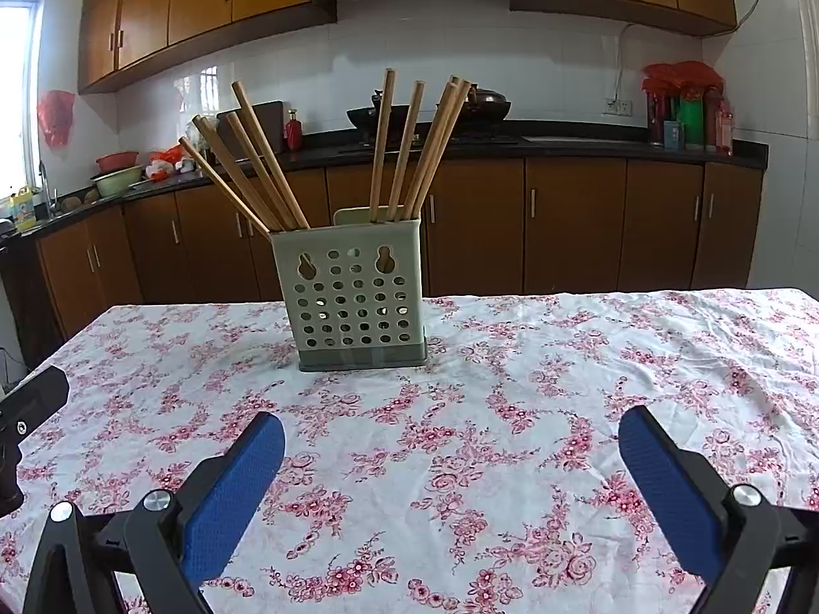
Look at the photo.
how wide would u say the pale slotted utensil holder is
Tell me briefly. 12.9 cm
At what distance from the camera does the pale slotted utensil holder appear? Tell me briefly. Looks like 35.0 cm.
